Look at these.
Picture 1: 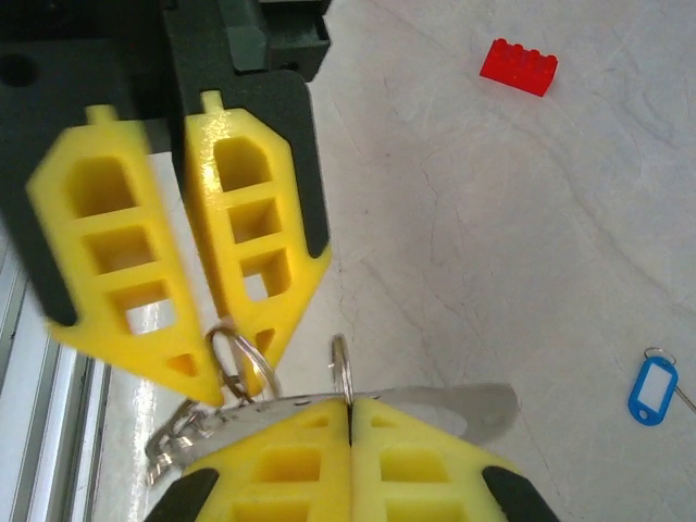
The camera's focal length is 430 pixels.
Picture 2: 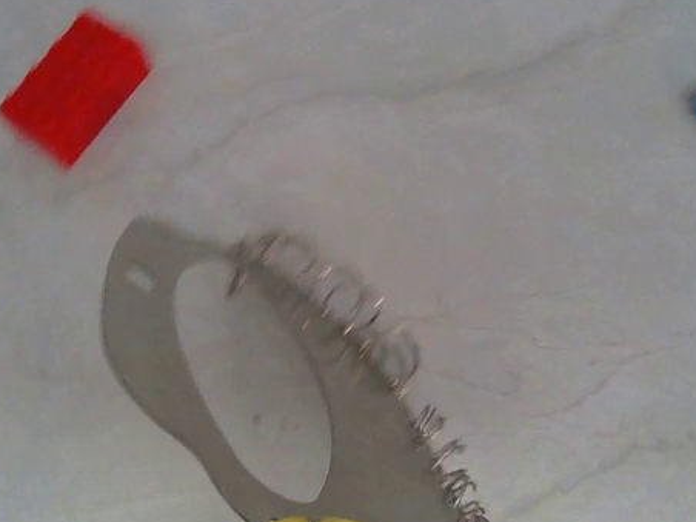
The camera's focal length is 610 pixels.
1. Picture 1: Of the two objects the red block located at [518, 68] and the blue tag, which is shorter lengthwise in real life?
the blue tag
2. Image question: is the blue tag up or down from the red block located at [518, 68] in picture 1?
down
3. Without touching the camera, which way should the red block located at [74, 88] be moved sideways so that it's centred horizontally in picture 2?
right
